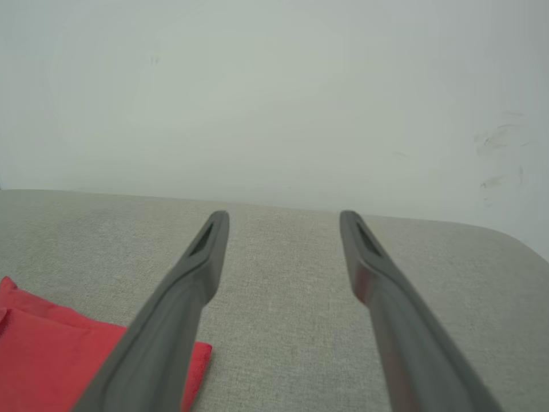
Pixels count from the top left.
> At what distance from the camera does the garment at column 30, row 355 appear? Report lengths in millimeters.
216
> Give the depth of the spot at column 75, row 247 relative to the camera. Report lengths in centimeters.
37.3
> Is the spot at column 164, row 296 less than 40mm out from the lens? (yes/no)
no
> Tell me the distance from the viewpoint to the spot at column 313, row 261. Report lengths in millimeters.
350
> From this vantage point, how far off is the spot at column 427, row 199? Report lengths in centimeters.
63.4
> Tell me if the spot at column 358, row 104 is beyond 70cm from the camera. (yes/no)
no
